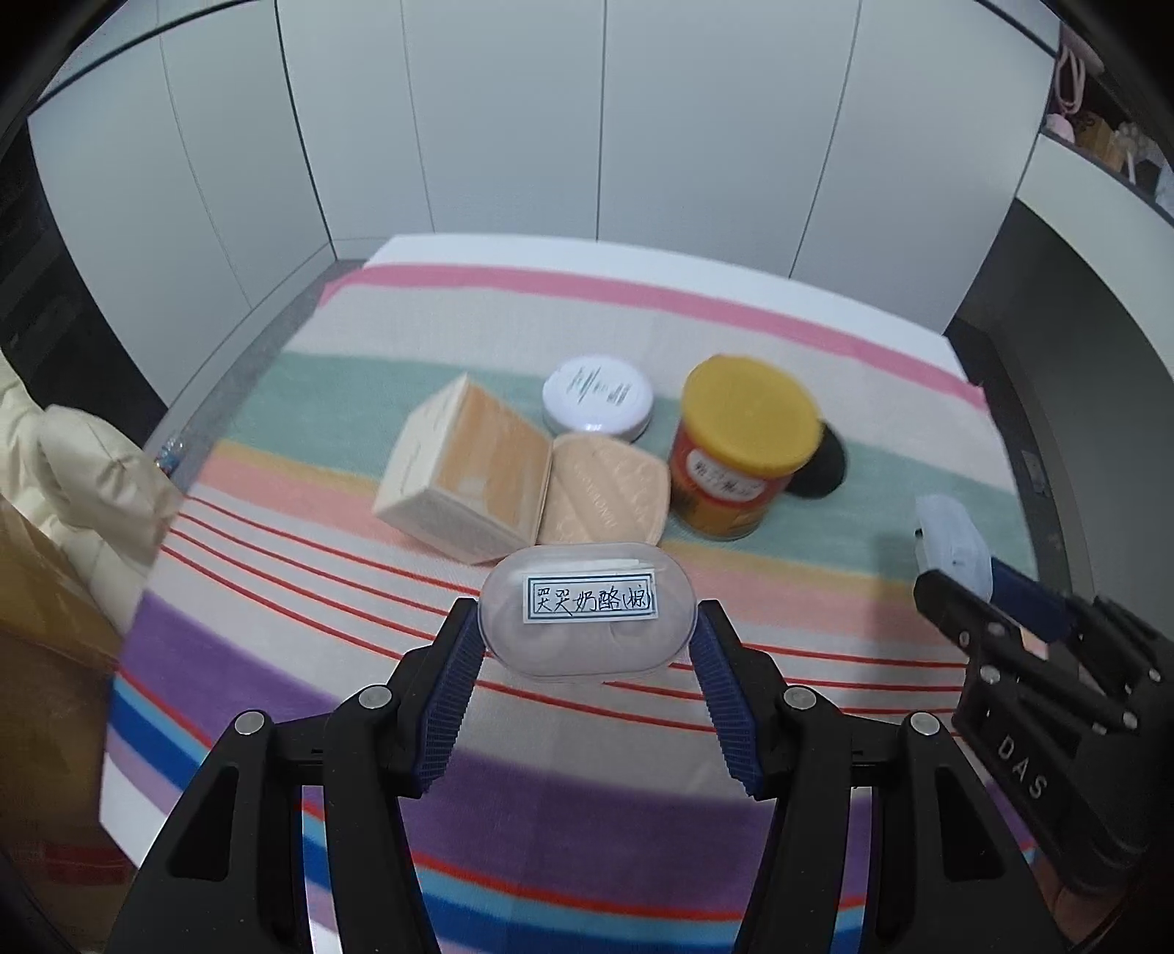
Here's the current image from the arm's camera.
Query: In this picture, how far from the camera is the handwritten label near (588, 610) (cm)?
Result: 11.1
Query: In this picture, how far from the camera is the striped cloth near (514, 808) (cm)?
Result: 14.0
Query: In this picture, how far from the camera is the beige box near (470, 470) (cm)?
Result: 15.0
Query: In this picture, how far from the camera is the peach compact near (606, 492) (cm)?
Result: 19.1
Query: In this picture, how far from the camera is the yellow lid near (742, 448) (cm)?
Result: 15.1
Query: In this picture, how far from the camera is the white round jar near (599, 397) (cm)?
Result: 22.1
